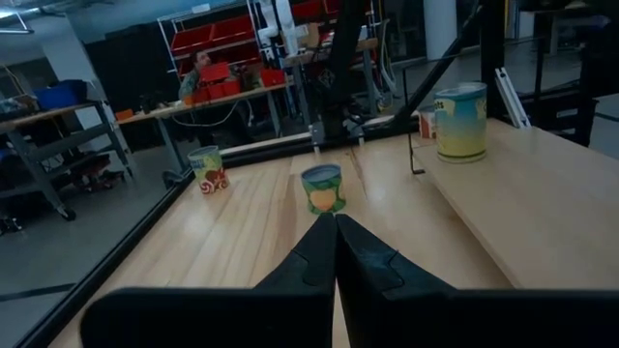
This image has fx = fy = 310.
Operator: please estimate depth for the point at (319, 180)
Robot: 46.6 cm.
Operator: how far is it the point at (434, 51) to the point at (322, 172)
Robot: 418.7 cm.
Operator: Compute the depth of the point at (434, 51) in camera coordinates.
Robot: 401.6 cm.
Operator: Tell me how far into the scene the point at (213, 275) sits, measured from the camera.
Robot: 39.2 cm.
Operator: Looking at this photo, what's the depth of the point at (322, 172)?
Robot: 48.6 cm.
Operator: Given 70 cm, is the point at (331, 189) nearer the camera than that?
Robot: Yep.
